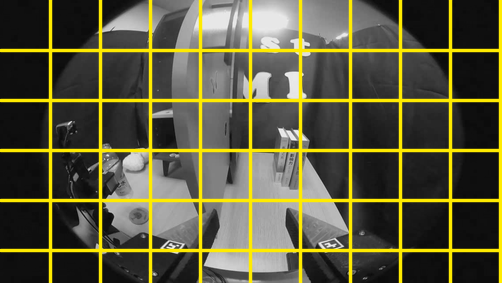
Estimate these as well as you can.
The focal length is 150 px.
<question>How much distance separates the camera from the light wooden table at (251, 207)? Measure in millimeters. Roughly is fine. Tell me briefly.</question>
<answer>About 431 millimetres.</answer>
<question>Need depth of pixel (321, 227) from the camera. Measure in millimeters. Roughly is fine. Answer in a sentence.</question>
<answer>It's 86 millimetres away.</answer>
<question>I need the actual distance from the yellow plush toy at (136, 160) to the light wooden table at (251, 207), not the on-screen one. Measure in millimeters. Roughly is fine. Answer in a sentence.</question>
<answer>They're about 561 millimetres apart.</answer>
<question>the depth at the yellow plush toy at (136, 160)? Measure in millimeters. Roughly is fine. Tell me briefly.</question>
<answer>Roughly 491 millimetres from the viewpoint.</answer>
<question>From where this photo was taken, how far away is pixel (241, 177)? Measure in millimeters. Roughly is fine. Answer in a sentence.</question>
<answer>That's 585 millimetres.</answer>
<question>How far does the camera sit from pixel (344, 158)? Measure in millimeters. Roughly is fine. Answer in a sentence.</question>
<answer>I'd say 767 millimetres.</answer>
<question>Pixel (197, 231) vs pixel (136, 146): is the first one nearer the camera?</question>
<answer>Yes</answer>
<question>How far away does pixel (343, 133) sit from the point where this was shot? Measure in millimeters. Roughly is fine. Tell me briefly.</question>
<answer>792 millimetres, roughly.</answer>
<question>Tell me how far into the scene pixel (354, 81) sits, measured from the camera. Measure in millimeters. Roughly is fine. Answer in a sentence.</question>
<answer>It's 664 millimetres away.</answer>
